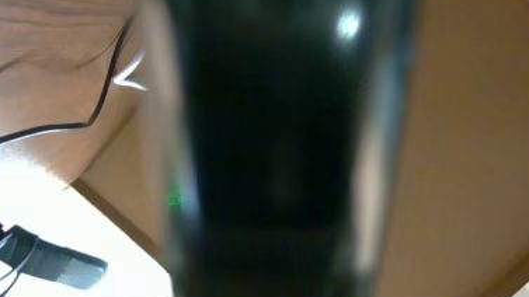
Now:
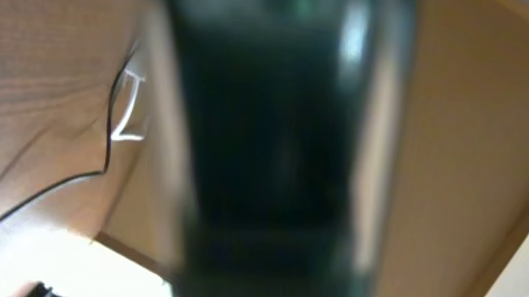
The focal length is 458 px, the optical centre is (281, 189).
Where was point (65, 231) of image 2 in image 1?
[39, 170]
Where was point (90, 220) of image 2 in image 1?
[70, 164]
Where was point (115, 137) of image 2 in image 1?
[118, 82]
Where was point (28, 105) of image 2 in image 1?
[17, 14]
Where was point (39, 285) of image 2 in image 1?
out of view
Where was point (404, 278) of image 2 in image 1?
out of view
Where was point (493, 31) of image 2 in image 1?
out of view
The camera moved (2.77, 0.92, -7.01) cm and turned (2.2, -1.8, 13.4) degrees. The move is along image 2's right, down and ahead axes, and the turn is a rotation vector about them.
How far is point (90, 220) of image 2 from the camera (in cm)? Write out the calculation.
Match in image 1: (70, 164)
Lens distortion: small
Without the rotation = (70, 164) rotated by (-2.2, 1.8, -13.4) degrees = (89, 229)
Disparity in y = 229 - 220 = 9 px, too small to triangulate
Depth ≈ 75.8 cm
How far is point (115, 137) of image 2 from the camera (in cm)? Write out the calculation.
Match in image 1: (118, 82)
Lens distortion: small
Without the rotation = (118, 82) rotated by (-2.2, 1.8, -13.4) degrees = (117, 139)
Disparity in x = 117 - 115 = 2 px, too small to triangulate
Depth ≈ 59.7 cm
